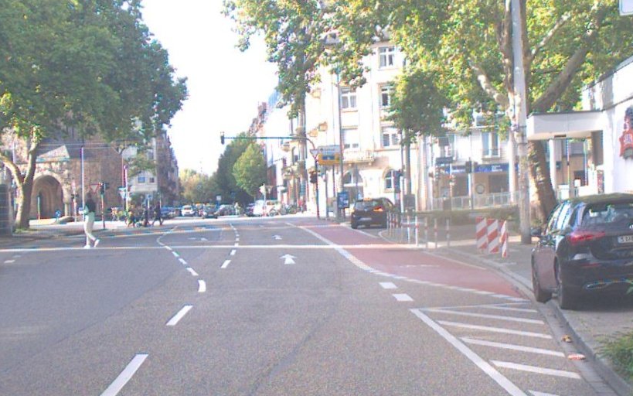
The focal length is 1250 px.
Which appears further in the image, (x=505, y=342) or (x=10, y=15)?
(x=10, y=15)

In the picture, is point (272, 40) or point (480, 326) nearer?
point (480, 326)

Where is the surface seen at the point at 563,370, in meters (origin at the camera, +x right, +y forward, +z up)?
(2.19, 11.09, -1.45)

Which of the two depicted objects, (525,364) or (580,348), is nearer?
(525,364)

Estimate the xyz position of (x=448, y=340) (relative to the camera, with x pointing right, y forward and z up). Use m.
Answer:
(1.39, 13.12, -1.43)

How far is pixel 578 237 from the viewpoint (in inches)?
611

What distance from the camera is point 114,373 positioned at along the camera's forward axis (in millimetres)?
11216

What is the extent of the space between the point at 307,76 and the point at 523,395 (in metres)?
39.4

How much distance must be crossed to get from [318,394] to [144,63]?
6437cm

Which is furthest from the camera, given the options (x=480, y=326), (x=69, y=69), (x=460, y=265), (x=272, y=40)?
(x=69, y=69)

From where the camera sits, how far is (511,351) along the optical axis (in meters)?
12.5

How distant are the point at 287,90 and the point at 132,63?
2744 cm

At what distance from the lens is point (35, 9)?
62.7m

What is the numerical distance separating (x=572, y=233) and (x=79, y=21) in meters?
62.7

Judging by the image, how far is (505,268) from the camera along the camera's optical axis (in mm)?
26075

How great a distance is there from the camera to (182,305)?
18605mm

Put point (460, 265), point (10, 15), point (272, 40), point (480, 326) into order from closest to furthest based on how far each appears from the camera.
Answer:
point (480, 326) < point (460, 265) < point (272, 40) < point (10, 15)

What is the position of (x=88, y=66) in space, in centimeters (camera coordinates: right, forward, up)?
(-1288, 7060, 710)

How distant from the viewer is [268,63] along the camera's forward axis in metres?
46.4

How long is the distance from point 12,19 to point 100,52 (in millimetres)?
5018

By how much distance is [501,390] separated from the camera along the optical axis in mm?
9977

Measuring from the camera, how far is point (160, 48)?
72.9 meters

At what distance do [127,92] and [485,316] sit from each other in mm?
57682
